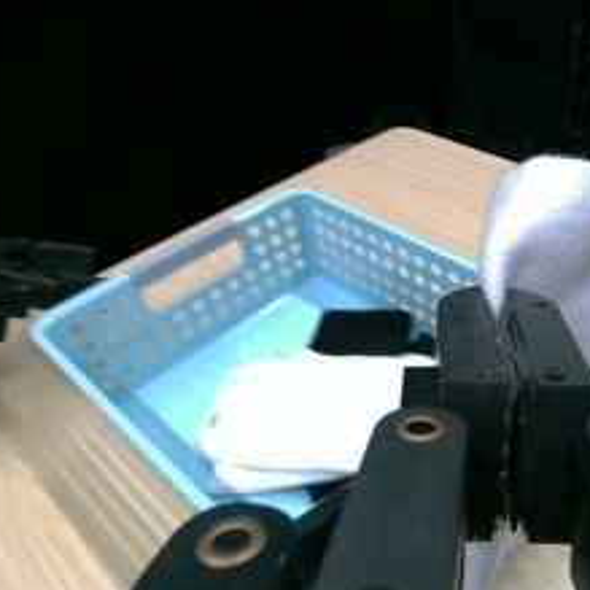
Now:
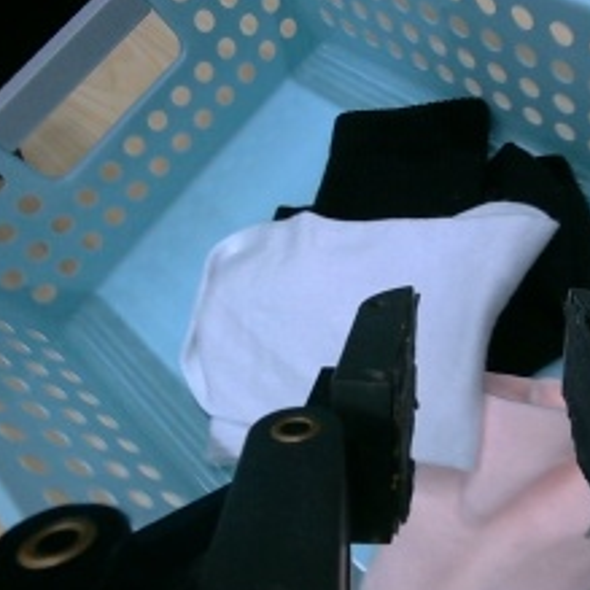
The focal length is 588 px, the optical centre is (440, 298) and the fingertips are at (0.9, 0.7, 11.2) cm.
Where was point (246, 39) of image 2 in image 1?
[276, 263]
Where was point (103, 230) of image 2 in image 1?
[160, 351]
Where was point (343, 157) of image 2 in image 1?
[325, 329]
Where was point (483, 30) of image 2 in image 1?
[416, 275]
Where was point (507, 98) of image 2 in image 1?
[422, 312]
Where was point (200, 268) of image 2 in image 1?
[217, 383]
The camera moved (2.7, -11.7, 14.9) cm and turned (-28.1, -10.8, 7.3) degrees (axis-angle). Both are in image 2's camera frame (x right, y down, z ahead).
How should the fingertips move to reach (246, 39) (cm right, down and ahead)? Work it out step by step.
Same point in image 1: (276, 263)
Lens distortion: small
Corrected for the turn = (276, 263) rotated by (28.1, 10.8, -7.3) degrees = (353, -36)
Shift in x = 353 - 246 = 107 px
Pixels from centre = 353 - 440 = -87 px
Depth = (focal length * move right - pixels from centre * move ahead) / shift = (588 * 2.7 - (-87) * 14.9) / 107 = (1587.6 - (-1296.3)) / 107 = 2883.9 / 107 = 27.0 cm
Right of the camera = (x - centre x) * depth / focal length = (246 - 440) * 27.0 / 588 = -8.9 cm
Down from the camera = (y - centre y) * depth / focal length = (39 - 298) * 27.0 / 588 = -11.9 cm
From the fingertips = (right, down, depth) - fingertips = (-8.9, -11.9, 27.0) - (0.9, 0.7, 11.2) = (-9.8, -12.6, 15.8) cm
Between the fingers? no
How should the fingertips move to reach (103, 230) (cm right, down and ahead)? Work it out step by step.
Same point in image 1: (160, 351)
Lens distortion: small
Corrected for the turn = (160, 351) rotated by (28.1, 10.8, -7.3) degrees = (265, 86)
Shift in x = 265 - 103 = 162 px
Pixels from centre = 265 - 440 = -175 px
Depth = (focal length * move right - pixels from centre * move ahead) / shift = (588 * 2.7 - (-175) * 14.9) / 162 = (1587.6 - (-2607.5)) / 162 = 4195.1 / 162 = 25.9 cm
Right of the camera: about -15.0 cm
Down from the camera: about -3.0 cm
From the fingertips = (right, down, depth) - fingertips = (-15.0, -3.0, 25.9) - (0.9, 0.7, 11.2) = (-15.9, -3.7, 14.7) cm
Between the fingers? no
